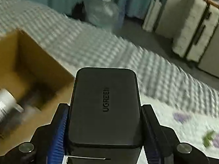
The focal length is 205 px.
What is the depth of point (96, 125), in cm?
8.9
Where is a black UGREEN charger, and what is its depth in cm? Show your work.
Location: (105, 118)
Edges: (67, 120), (143, 123)
Size in the image = sqrt((143 - 67)**2 + (123 - 120)**2) = 76 px
True size ~ 3.6 cm
Depth = focal length * true size / size in the image = 205 * 3.6 / 76 = 9.7 cm
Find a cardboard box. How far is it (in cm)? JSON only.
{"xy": [26, 48], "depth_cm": 41.1}
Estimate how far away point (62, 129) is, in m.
0.087
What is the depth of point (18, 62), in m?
0.446
